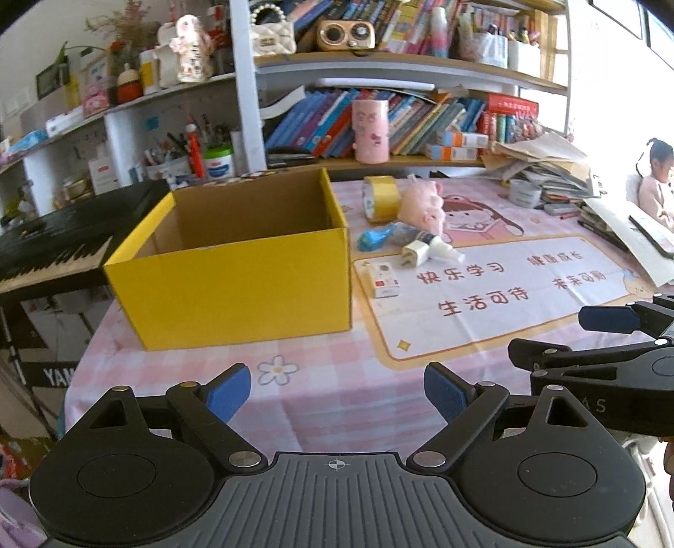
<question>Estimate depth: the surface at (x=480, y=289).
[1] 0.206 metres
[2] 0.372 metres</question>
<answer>2</answer>
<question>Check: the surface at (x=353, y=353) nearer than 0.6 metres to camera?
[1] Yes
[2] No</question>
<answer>1</answer>
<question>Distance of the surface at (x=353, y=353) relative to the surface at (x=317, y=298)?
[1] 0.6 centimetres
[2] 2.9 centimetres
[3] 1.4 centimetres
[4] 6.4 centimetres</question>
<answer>4</answer>
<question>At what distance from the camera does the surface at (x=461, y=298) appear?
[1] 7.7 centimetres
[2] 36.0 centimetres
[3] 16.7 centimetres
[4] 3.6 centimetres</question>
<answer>2</answer>
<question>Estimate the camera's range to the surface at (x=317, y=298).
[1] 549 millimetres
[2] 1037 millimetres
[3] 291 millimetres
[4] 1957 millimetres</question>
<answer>3</answer>
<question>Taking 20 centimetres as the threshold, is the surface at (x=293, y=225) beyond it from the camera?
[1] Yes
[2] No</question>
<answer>1</answer>
